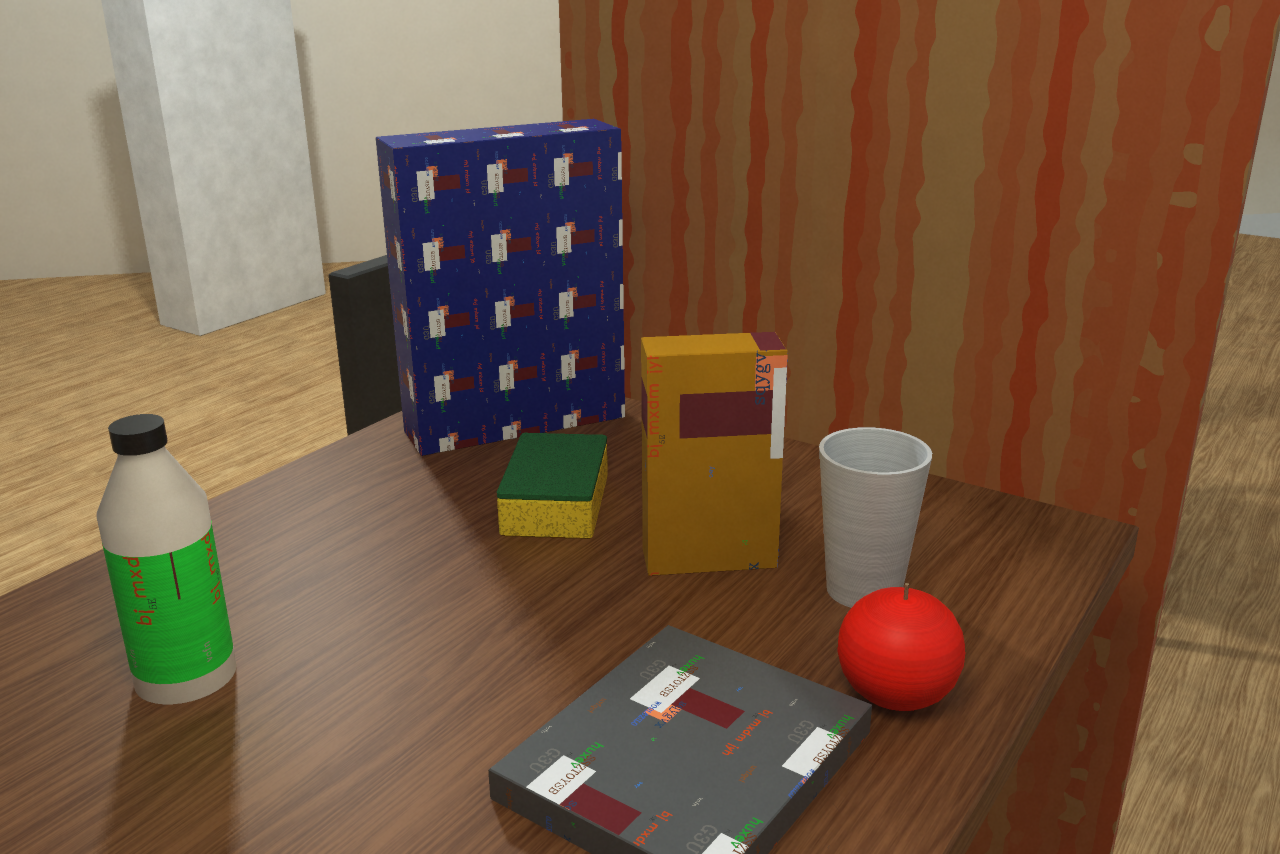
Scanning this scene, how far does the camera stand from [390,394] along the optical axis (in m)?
2.088

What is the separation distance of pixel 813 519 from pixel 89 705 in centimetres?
52.8

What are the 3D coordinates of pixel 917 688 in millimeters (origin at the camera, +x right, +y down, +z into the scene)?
(159, 150, 674)

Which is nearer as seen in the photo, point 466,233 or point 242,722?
point 242,722

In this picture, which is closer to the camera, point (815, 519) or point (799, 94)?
point (815, 519)

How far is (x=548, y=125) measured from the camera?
3.358 ft

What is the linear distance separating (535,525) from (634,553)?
0.080m

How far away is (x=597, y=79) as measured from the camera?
1220mm

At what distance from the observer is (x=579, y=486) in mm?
898

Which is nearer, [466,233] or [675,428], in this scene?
[675,428]

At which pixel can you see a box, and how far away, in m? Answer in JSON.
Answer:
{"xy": [682, 753], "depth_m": 0.640}

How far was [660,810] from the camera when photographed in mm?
600

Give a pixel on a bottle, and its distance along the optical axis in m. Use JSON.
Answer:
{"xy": [163, 568], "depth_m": 0.682}

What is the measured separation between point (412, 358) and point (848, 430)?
0.393 metres

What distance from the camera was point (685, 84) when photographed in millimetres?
1164

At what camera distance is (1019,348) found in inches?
41.87

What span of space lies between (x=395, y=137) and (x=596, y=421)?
31.4 centimetres

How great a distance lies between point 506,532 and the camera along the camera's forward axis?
903 millimetres

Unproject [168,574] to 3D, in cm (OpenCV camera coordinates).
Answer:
(-27.5, 8.6, 68.4)
